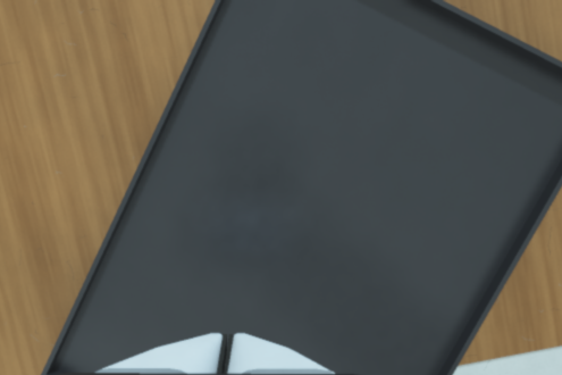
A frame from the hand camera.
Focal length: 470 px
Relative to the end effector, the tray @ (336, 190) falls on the right.
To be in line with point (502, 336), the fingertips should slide 0.135 m to the right.
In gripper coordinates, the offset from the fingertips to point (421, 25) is 0.087 m to the right, 0.120 m up and 0.090 m forward.
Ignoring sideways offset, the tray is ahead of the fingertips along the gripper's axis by 0.085 m.
